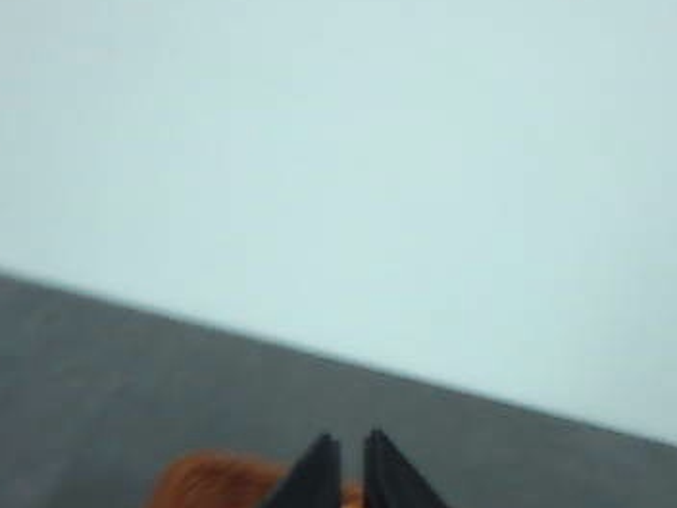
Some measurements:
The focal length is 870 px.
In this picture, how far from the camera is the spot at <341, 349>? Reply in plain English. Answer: The camera sees the spot at <341, 349> at a depth of 0.841 metres.
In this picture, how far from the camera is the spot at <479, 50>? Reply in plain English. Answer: The camera sees the spot at <479, 50> at a depth of 0.731 metres.
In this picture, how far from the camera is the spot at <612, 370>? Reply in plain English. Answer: The camera sees the spot at <612, 370> at a depth of 0.857 metres.
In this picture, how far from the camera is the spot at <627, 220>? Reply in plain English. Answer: The camera sees the spot at <627, 220> at a depth of 0.793 metres.
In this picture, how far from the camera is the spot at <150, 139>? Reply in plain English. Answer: The camera sees the spot at <150, 139> at a depth of 0.752 metres.
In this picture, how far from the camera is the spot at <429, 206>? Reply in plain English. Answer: The camera sees the spot at <429, 206> at a depth of 0.782 metres.
